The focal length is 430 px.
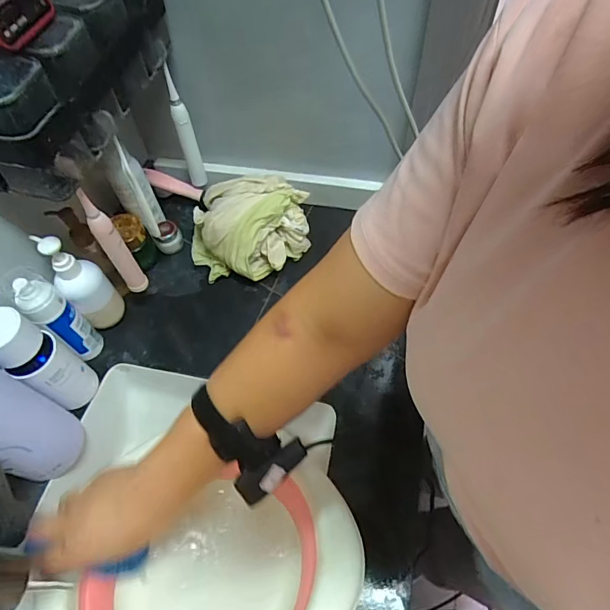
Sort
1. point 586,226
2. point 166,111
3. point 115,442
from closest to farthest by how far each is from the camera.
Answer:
point 586,226
point 115,442
point 166,111

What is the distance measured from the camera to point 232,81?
0.639 metres

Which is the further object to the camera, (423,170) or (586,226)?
(423,170)

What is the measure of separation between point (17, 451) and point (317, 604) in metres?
0.322

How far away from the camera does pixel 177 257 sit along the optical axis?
2.203 feet

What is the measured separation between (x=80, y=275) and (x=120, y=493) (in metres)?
0.276

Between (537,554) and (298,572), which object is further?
(298,572)

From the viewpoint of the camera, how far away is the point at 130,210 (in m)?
0.614

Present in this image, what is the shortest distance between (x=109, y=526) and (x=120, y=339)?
0.311 m

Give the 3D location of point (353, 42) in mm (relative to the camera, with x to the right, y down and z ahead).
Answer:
(77, -420, 680)

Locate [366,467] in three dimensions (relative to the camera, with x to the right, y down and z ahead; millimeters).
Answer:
(75, 200, 524)

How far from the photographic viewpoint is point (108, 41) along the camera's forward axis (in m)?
0.421

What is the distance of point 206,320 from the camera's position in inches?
25.86

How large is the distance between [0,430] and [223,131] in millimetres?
503

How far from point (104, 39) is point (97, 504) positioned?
43.8cm

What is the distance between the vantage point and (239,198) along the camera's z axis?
0.588 m

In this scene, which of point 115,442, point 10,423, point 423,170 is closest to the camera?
point 423,170

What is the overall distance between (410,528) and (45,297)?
0.504 metres

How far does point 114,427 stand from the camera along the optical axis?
59.1cm

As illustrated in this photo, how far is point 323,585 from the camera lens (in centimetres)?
38.2

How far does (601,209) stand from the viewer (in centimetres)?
17.4

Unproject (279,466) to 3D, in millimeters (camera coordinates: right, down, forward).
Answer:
(-23, 144, 380)

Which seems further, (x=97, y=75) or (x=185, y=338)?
(x=185, y=338)
